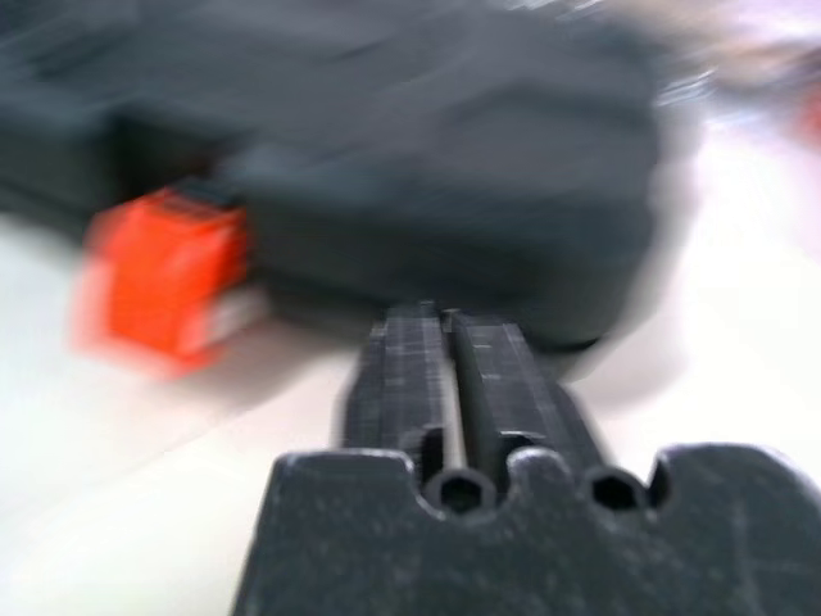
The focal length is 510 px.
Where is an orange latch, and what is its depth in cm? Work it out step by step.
Location: (169, 249)
Opposite edges: (136, 354), (185, 194)
Apparent size = √((185 − 136)² + (354 − 194)²) = 167 px
Physical size ≈ 4.4 cm
Distance from the camera = focal length × physical size ÷ apparent size = 510 × 4.4 ÷ 167 = 13.4 cm
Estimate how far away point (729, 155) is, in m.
0.259
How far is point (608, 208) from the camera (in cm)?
14.3
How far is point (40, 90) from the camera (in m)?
0.138
